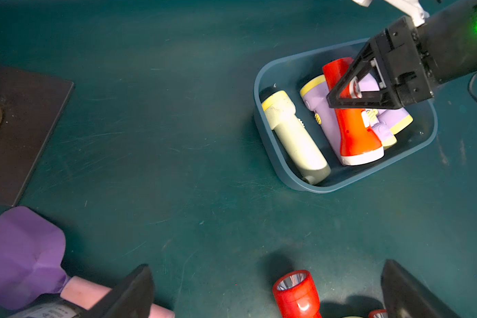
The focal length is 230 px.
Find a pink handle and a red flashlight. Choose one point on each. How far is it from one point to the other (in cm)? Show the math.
Pink handle: at (81, 292), depth ≈ 20.6 cm
Red flashlight: at (294, 289), depth ≈ 23.1 cm
Gap across the image ≈ 19.5 cm
Depth gap = 23.1 − 20.6 = 2.5 cm
Straight-line distance = √(gap across the image² + depth gap²) = √(19.5² + 2.5²) = 19.7 cm
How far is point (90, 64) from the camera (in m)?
0.297
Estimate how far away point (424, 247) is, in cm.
32.3
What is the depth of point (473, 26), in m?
0.167
